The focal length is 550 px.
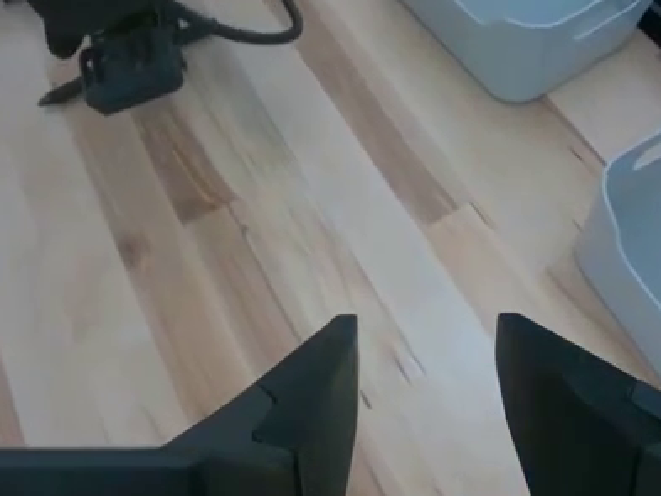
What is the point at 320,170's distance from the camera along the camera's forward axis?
370mm

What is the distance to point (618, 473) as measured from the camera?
6.0 centimetres

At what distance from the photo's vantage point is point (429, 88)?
0.385 m

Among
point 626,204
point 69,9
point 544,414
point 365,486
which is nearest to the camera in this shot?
point 544,414

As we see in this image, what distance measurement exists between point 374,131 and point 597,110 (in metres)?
0.156

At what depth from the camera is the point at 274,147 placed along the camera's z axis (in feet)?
1.255

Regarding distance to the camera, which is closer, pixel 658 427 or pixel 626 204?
pixel 658 427

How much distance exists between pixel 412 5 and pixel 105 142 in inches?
9.75

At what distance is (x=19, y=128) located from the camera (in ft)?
1.372

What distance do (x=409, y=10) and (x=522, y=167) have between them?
159 mm

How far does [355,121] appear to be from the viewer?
0.382m

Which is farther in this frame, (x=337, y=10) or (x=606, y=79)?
(x=337, y=10)

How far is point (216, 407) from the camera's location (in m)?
0.319

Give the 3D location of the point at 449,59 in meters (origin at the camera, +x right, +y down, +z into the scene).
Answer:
(0.088, -0.139, 0.392)

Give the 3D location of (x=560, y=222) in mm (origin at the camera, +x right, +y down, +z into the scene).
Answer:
(146, -16, 333)

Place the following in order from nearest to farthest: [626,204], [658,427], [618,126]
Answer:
[658,427] < [626,204] < [618,126]

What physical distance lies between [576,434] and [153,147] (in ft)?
1.228

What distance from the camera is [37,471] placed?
1.46 inches

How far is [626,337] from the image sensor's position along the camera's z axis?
30.1 cm

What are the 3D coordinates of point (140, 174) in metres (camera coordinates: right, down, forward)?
(-0.131, -0.052, 0.388)

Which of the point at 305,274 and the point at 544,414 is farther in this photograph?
the point at 305,274

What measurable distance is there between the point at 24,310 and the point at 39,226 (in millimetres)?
59

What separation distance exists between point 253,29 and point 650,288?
1.110 feet
